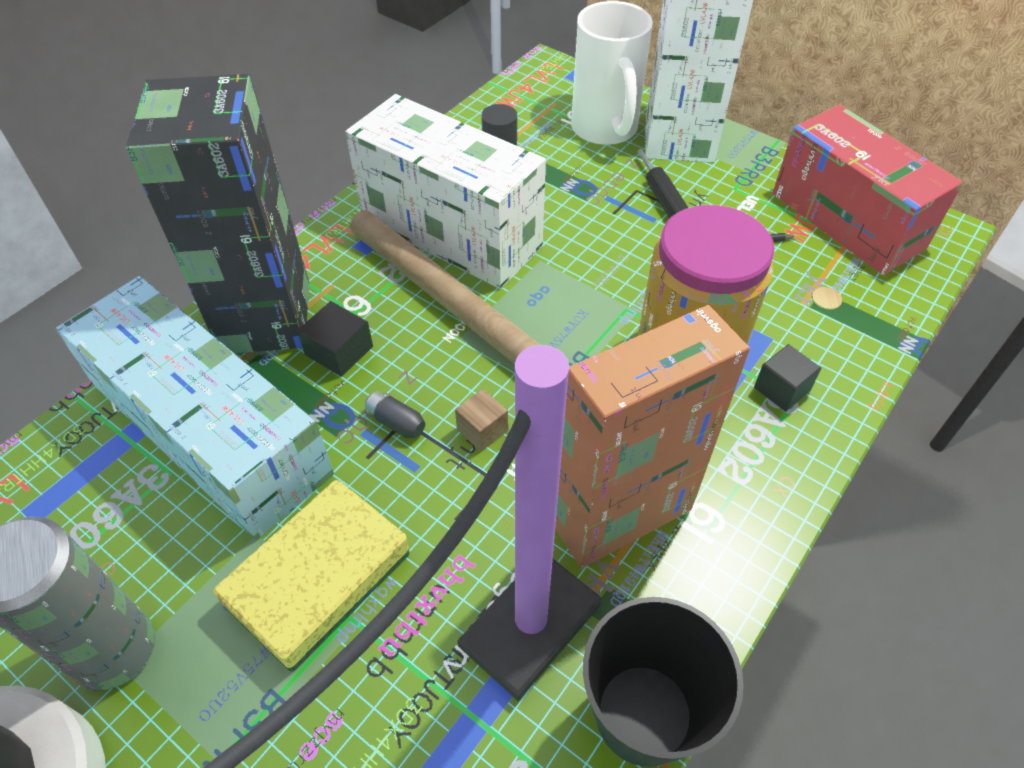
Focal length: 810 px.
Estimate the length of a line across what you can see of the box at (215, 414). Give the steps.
Physical size ≈ 21.8 cm
Opposite edges: (98, 301), (304, 499)
Size in pixels = sqrt((304 - 98)^2 + (499 - 301)^2) = 286 px
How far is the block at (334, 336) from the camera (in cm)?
64.0
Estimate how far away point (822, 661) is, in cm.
137.7
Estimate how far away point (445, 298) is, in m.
0.678
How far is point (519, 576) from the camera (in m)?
0.450
